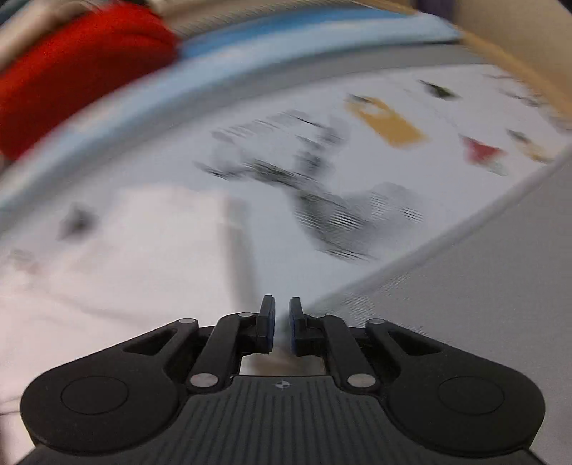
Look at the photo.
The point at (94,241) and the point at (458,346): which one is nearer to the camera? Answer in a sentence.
The nearer one is the point at (458,346).
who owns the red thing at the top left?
Can't tell who owns it from a photo.
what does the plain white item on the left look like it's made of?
It looks like soft fabric, though the blur makes the exact material hard to tell.
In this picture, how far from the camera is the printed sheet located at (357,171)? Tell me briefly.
Around 28.5 centimetres.
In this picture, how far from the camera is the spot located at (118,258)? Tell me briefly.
26.5 centimetres, roughly.
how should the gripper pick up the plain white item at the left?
Pinch a raised fold gently and lift slowly so it doesn't drag what's under it.
